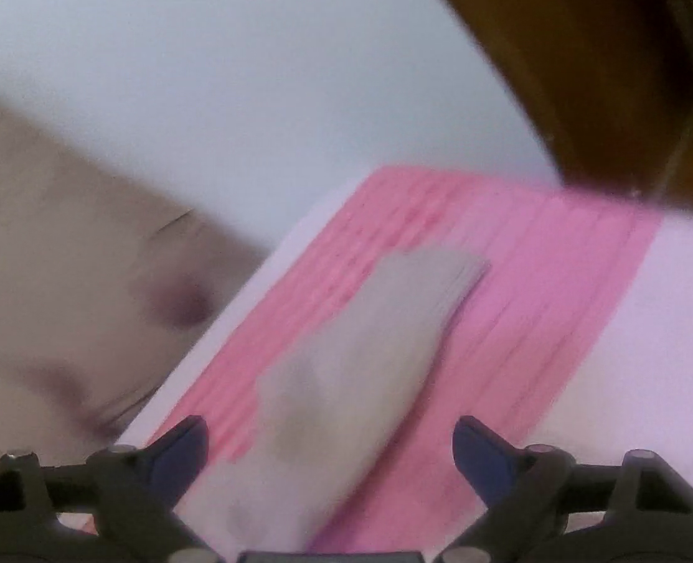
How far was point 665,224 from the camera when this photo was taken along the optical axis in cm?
17.0

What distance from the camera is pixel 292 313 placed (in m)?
0.348

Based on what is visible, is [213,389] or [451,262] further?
[213,389]

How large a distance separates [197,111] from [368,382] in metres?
0.278

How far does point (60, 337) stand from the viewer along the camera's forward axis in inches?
13.68

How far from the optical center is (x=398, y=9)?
0.414 m

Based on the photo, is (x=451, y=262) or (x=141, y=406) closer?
(x=451, y=262)

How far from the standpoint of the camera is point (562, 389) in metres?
0.165

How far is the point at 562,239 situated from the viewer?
21.1 centimetres

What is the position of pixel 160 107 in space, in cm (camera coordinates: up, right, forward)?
(15.1, -15.8, 34.9)

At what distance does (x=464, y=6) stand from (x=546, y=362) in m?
0.443

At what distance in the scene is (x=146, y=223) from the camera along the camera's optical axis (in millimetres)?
370

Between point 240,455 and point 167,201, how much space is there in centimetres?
22.7

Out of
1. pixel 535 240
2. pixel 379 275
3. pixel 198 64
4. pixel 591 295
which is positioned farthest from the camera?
pixel 198 64

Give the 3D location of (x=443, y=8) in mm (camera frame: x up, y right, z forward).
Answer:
(303, 110, 434)

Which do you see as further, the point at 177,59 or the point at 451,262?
the point at 177,59

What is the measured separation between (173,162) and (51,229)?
0.123 metres

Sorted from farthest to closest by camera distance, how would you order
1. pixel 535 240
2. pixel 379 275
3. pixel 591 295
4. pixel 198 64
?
pixel 198 64 → pixel 379 275 → pixel 535 240 → pixel 591 295

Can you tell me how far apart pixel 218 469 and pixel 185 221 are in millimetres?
218

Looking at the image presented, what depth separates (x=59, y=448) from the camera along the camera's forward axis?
40.1 centimetres

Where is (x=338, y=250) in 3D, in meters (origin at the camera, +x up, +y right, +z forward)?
(0.025, -0.006, 0.361)

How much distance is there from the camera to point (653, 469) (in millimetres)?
70

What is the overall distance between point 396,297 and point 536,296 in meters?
0.090
